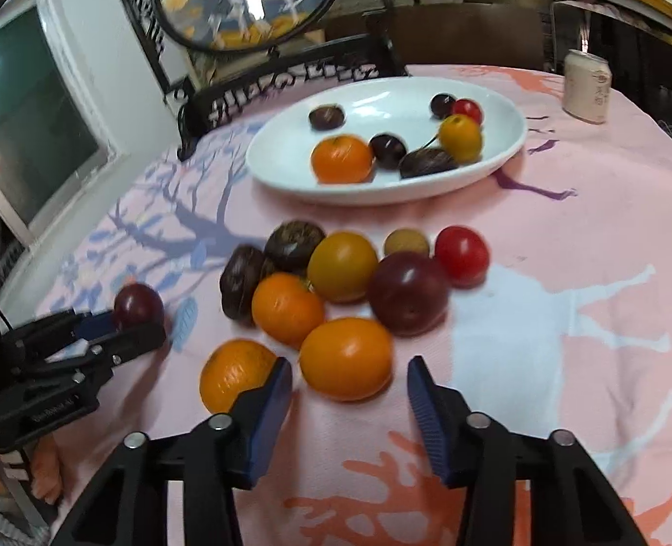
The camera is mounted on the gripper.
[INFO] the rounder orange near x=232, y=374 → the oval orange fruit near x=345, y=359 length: 47 millimeters
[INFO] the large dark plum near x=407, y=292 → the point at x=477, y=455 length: 72 millimeters
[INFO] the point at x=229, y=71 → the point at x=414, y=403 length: 1544 millimeters
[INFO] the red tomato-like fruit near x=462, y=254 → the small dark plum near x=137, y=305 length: 188 millimeters
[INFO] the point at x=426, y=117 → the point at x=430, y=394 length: 286 millimeters
